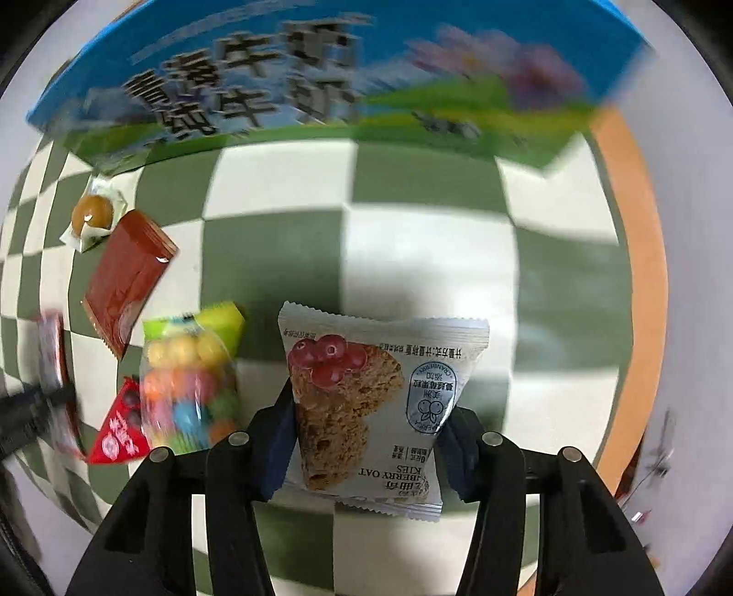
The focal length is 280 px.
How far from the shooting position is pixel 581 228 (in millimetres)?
109

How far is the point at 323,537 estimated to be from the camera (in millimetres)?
102

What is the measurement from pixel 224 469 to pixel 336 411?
41mm

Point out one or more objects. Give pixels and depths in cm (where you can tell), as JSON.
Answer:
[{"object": "cranberry oat cookie packet", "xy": [376, 404], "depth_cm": 8.8}, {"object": "red triangular packet", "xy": [117, 436]}, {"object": "wrapped brown egg", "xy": [94, 213]}, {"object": "dark red packet", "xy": [126, 275], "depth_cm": 12.0}]

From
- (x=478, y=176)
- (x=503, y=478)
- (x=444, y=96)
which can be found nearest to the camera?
(x=503, y=478)

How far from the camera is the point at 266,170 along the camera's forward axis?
0.117 m

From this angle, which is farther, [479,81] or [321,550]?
[321,550]

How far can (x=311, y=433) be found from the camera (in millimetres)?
90

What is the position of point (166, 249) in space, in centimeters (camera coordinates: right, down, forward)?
(-10.1, -3.1, 12.0)

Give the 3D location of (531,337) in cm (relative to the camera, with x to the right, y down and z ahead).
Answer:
(7.0, 1.1, 10.1)

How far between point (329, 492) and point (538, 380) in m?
0.096

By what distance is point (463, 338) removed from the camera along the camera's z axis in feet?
0.277

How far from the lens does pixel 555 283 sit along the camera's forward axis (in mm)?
104

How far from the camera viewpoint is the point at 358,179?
0.113 metres

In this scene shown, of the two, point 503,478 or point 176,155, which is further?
point 176,155

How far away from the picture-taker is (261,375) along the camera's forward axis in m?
0.111

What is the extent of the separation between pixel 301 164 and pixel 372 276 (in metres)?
0.062

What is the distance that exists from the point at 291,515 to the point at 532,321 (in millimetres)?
137
